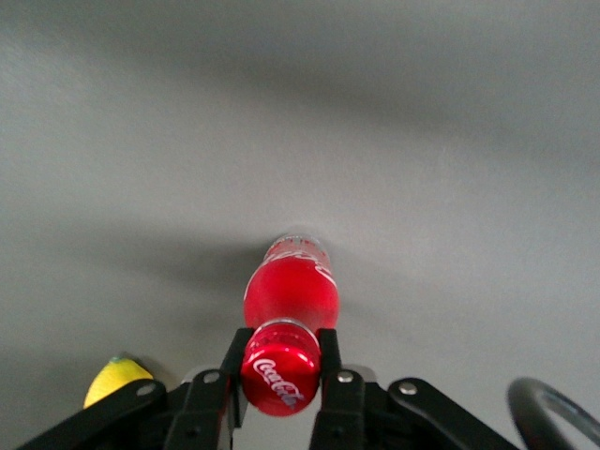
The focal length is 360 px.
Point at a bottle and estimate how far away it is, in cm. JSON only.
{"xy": [291, 291], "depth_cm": 16.1}
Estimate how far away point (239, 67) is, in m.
0.295
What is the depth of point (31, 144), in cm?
29.6
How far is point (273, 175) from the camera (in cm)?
30.3
